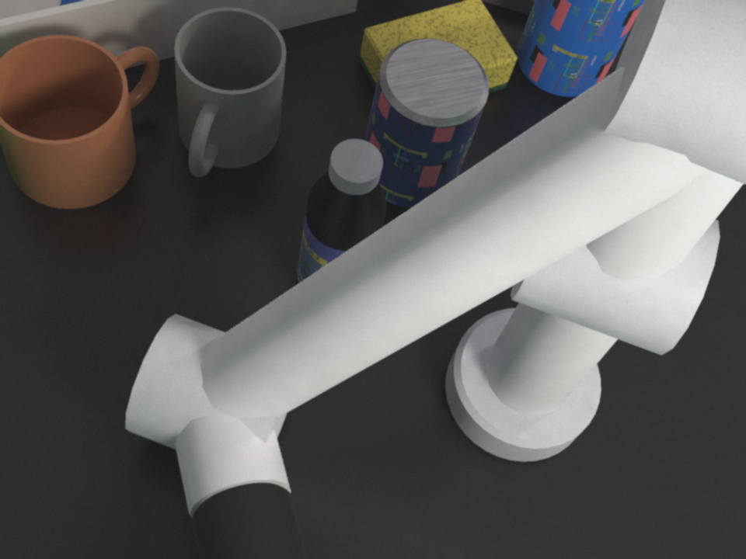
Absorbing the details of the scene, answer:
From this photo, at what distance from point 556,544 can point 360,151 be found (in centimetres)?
28.1

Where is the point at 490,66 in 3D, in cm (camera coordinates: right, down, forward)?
(9.0, -16.4, 78.2)

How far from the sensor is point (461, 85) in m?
0.675

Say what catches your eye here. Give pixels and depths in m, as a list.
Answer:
- mug [231,65]: 0.758 m
- can [424,116]: 0.659 m

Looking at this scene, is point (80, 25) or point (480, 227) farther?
point (80, 25)

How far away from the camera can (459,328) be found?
28.16 inches

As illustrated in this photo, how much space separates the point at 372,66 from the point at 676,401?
33.8 centimetres

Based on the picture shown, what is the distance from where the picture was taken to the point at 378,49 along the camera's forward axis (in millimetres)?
774

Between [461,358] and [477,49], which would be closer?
[461,358]

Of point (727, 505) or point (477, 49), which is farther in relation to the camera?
point (477, 49)

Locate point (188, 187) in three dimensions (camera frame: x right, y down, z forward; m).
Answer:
(-0.134, -0.067, 0.738)

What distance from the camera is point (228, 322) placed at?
693 millimetres

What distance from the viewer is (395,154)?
698mm

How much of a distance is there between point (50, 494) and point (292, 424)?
0.155m

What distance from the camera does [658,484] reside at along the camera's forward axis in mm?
681

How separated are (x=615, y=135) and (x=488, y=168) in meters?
0.068

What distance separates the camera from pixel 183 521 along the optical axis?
0.628m

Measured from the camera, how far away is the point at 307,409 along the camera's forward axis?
672 millimetres
